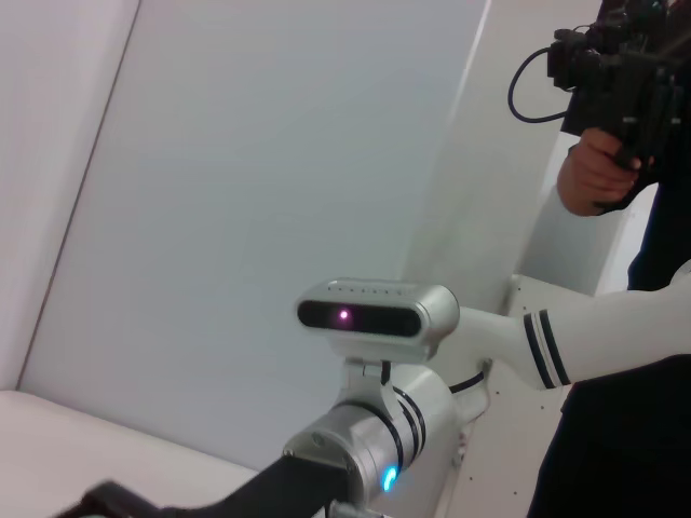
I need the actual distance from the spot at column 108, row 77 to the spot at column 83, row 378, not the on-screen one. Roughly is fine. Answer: 34 cm.
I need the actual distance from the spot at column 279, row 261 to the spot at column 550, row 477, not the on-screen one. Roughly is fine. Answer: 55 cm.
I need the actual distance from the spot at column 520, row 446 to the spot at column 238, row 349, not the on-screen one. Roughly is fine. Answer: 124 cm.
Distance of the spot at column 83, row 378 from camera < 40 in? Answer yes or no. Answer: Yes.
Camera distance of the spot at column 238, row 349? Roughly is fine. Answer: 74 cm.
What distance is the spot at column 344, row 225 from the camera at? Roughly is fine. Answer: 74 cm.
